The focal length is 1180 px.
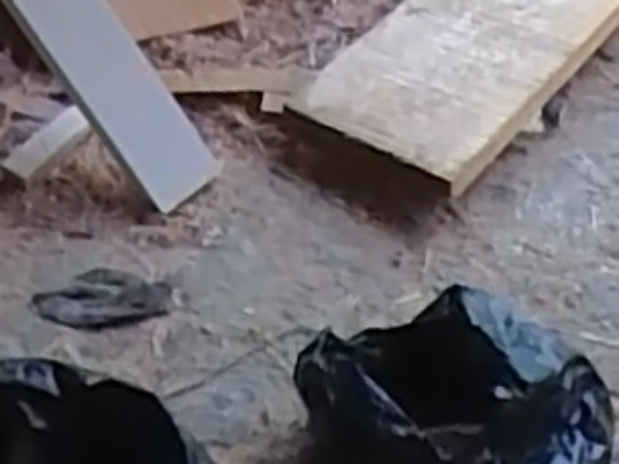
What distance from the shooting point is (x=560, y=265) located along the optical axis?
0.883 metres

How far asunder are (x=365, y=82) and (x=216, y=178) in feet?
0.492

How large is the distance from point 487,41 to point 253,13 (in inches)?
9.37

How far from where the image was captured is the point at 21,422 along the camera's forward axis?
0.663 meters

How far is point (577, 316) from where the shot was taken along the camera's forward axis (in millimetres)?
839

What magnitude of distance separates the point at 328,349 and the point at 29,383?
0.172 m

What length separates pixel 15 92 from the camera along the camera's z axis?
997 millimetres

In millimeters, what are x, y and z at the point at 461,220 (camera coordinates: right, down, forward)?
(117, -9, 907)

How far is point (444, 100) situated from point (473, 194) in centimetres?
8.1

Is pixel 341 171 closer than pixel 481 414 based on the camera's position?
No

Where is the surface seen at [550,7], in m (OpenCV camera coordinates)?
(0.216, -0.201, 1.037)

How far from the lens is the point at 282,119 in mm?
972

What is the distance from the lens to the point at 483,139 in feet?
2.966

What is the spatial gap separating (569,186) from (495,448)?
0.321m

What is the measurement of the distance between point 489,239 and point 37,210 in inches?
13.46

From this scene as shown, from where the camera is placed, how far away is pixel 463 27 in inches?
40.01

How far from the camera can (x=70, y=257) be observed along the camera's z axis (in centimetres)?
87.7

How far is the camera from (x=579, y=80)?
1.048m

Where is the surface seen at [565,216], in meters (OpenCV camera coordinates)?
(0.201, -0.012, 0.922)
